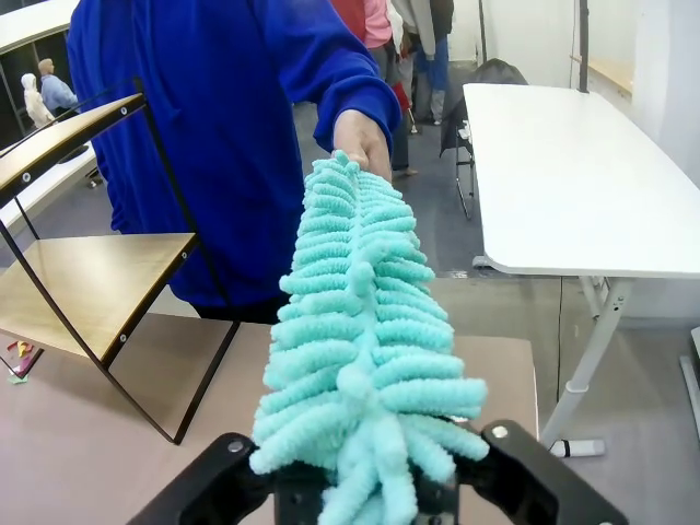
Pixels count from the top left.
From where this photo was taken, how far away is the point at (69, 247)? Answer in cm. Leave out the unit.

49.5

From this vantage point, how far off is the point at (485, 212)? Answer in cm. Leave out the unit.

67.3

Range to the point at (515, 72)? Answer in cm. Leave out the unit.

188.0

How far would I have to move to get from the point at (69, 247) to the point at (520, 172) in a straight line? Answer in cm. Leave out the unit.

86.8

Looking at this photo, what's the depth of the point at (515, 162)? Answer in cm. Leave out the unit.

81.7

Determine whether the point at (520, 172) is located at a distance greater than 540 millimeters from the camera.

Yes

